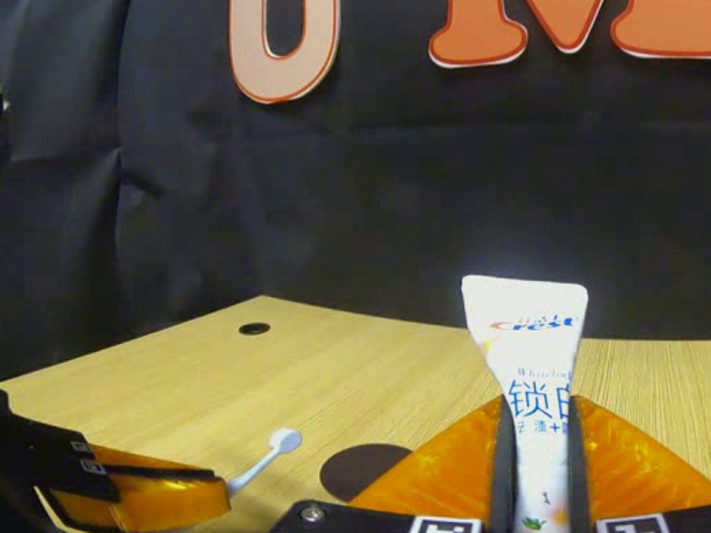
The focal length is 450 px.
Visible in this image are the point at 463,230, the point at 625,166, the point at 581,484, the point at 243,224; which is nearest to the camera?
the point at 581,484

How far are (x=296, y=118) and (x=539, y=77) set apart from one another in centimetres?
37.5

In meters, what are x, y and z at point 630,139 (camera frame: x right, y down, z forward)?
(0.285, -0.158, 0.398)

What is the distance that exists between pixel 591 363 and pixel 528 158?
0.289 m

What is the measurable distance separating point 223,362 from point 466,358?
359 mm

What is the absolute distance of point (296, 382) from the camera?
0.564m

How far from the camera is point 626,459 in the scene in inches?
3.64

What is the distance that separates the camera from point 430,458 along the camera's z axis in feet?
0.369

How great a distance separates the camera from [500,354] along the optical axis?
14.1cm

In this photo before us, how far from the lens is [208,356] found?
2.233ft

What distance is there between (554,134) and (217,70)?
599mm

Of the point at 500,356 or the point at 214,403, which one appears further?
the point at 214,403

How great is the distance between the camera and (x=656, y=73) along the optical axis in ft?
1.145

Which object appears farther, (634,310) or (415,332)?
(415,332)

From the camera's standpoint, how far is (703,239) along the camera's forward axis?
15.42 inches

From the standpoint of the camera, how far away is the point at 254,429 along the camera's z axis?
46.6 cm

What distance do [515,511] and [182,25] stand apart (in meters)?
0.934

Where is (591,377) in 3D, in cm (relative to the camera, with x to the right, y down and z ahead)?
(25.3, 14.6, 44.0)

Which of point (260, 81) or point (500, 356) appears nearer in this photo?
point (500, 356)

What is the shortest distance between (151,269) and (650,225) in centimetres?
83.0

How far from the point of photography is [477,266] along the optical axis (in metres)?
0.588

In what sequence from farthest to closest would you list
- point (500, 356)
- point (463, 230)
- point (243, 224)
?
point (243, 224), point (463, 230), point (500, 356)

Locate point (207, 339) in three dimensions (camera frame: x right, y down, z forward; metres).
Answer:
(-0.269, 0.140, 0.755)
